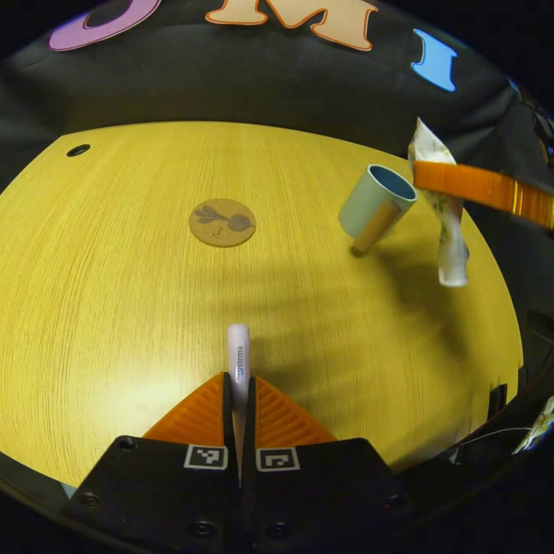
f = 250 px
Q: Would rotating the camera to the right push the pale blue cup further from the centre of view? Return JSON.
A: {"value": "no"}
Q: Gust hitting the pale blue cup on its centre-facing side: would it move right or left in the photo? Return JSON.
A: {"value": "right"}
